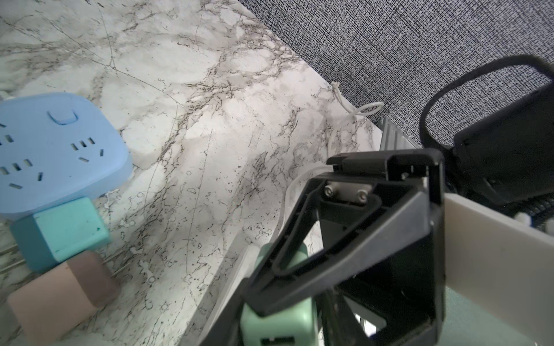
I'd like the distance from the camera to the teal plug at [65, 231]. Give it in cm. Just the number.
15.3
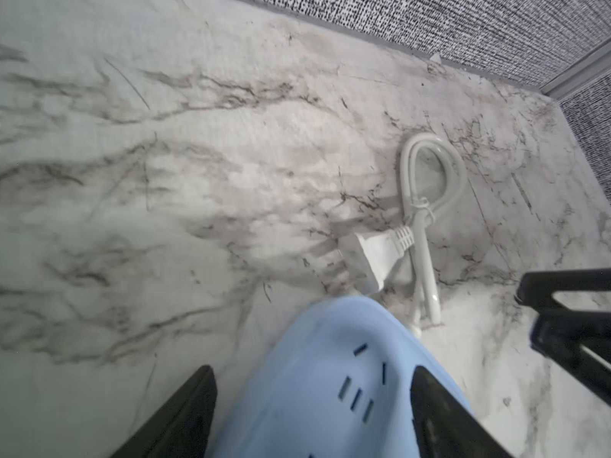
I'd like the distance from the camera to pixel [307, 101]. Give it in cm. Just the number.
17.0
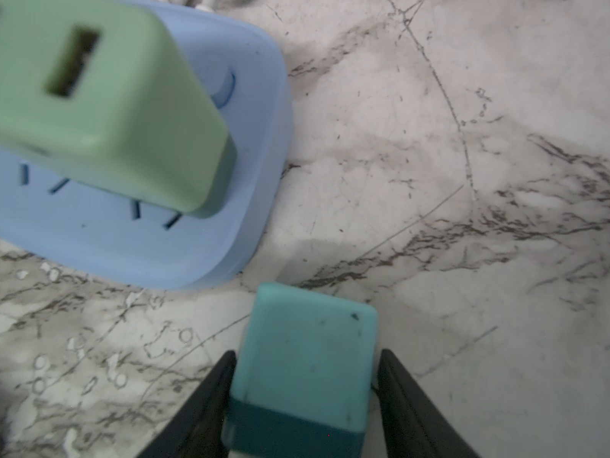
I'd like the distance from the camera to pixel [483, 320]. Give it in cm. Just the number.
10.0
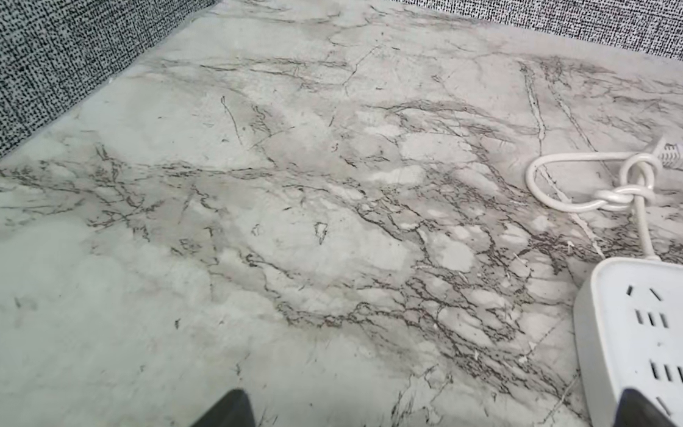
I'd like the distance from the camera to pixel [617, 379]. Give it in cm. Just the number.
16.6
